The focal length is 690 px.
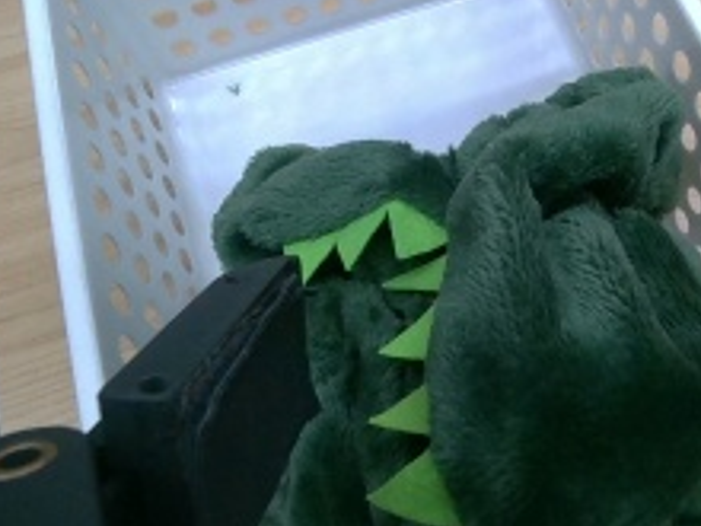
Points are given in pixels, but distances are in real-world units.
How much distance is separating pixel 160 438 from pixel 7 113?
259mm

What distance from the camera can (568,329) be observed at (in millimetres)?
105

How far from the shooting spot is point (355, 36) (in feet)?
0.90

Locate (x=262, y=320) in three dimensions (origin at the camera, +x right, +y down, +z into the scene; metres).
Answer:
(-0.010, 0.007, 0.088)

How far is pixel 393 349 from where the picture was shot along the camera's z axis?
143 millimetres

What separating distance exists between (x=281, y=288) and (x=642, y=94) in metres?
0.10

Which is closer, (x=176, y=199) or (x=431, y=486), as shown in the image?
(x=431, y=486)

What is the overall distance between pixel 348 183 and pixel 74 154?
70mm

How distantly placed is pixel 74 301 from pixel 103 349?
13mm

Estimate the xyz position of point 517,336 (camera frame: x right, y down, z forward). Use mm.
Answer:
(26, 11, 104)

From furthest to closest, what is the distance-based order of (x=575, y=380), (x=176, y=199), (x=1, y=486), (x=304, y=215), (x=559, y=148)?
1. (x=176, y=199)
2. (x=304, y=215)
3. (x=559, y=148)
4. (x=575, y=380)
5. (x=1, y=486)

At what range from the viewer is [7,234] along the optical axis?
0.27 meters

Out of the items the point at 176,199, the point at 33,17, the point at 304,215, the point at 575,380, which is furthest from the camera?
the point at 176,199

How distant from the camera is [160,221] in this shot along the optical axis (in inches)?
8.99

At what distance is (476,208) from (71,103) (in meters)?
0.13

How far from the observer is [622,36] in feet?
0.69

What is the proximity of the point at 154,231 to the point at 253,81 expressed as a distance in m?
0.08

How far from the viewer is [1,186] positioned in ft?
0.92

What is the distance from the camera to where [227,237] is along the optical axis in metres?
0.19

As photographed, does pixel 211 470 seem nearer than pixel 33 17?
Yes

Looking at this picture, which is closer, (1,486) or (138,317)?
(1,486)

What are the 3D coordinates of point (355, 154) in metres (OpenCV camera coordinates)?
(0.002, -0.027, 0.175)

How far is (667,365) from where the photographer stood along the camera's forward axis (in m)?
0.10
